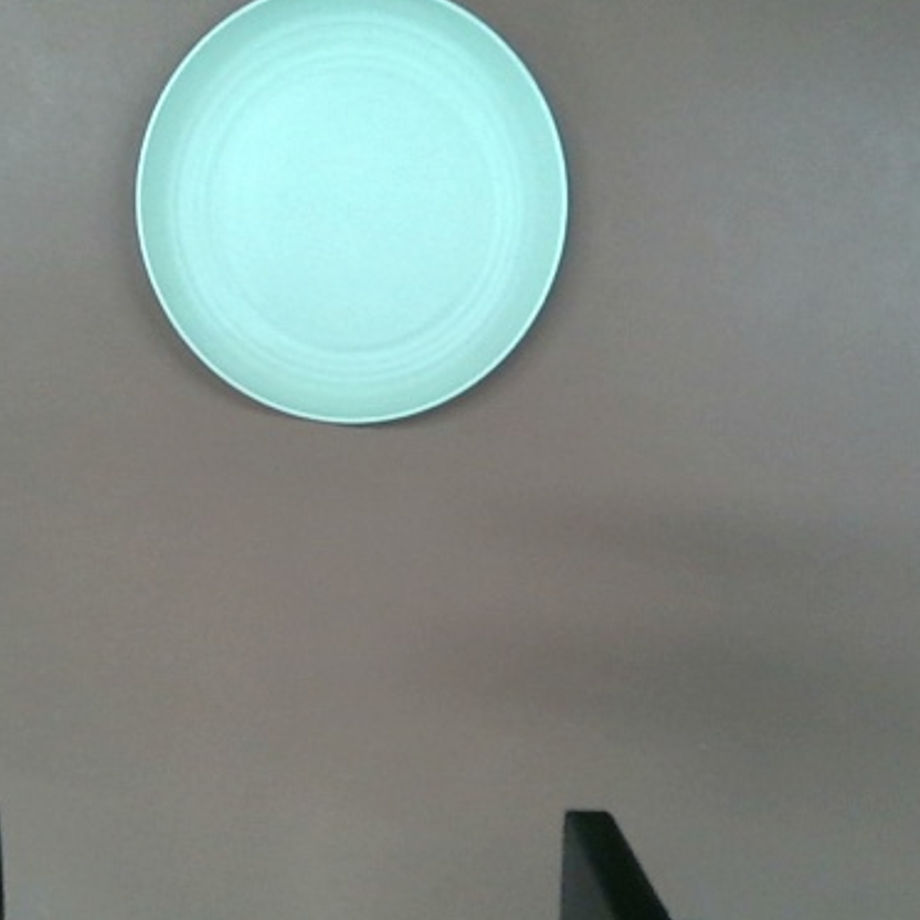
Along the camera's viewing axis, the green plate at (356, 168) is 51.4 cm out.
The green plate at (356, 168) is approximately 22.7 cm in width.
